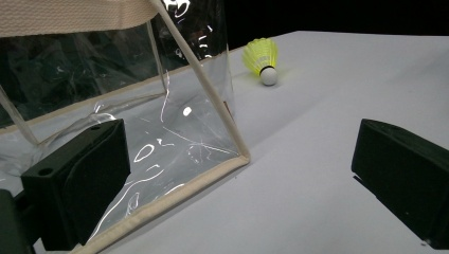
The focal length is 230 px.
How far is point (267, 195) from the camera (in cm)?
18.2
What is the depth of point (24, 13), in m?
0.137
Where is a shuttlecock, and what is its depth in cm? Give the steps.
Pixel: (259, 56)
Edges: (244, 61), (275, 61)
Apparent span = 275 - 244 = 31 px
Actual span ≈ 5.5 cm
Distance = focal length × actual span / apparent span = 230 × 5.5 / 31 = 40.8 cm
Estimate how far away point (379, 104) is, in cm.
27.6
